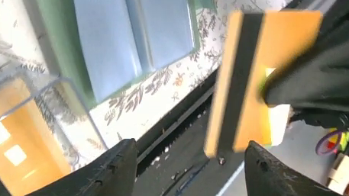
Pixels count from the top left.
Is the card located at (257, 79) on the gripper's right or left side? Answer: Right.
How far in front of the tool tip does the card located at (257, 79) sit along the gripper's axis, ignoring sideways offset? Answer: Close to 4.2 centimetres.
